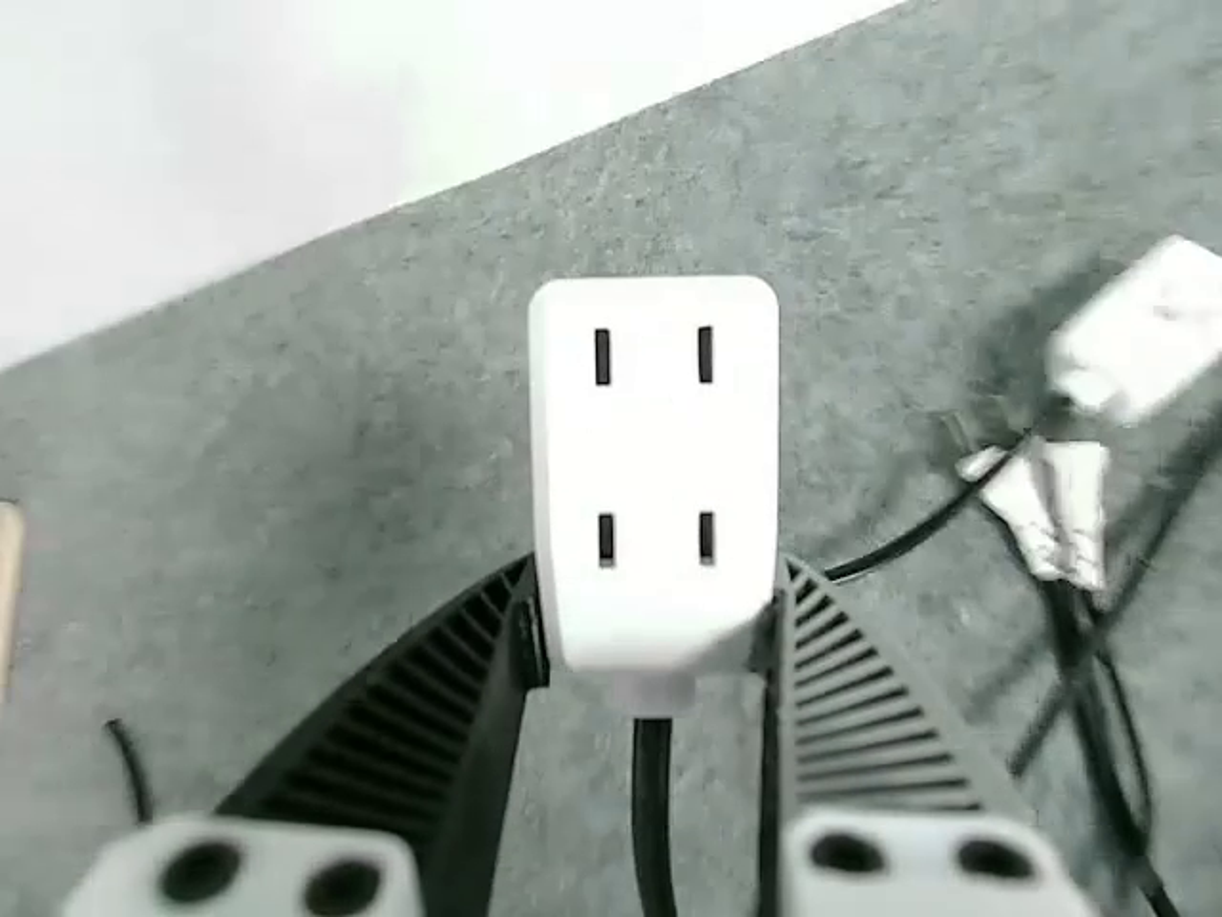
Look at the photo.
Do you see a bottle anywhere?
no
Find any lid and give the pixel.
I don't see any lid in this image.
